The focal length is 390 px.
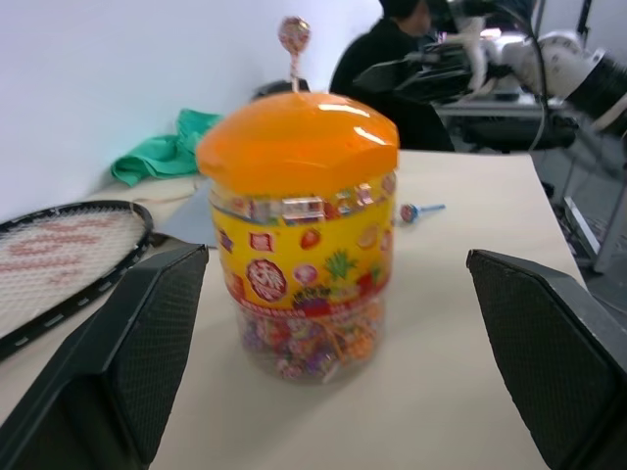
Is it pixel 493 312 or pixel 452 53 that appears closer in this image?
pixel 493 312

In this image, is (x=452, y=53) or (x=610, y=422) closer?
(x=610, y=422)

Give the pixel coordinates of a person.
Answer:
[391,49]

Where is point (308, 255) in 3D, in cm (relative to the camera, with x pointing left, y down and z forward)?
(0.3, 1.2, 24.0)

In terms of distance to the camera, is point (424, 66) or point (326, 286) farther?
point (424, 66)

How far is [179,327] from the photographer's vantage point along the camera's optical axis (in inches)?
3.14

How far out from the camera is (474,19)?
372 millimetres

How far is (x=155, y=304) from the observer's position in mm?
68

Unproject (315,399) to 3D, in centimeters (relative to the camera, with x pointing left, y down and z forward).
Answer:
(-0.2, 12.3, 28.9)

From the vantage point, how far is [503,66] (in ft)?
1.31

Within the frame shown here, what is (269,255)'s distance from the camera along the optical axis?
24.5cm

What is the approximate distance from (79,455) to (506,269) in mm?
85

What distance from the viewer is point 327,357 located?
0.29 m

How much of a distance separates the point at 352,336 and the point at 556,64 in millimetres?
337

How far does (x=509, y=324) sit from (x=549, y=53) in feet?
1.33

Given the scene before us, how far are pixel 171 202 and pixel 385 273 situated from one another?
459 millimetres

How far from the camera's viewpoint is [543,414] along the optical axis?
0.229ft

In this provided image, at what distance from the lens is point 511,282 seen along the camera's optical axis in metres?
0.08
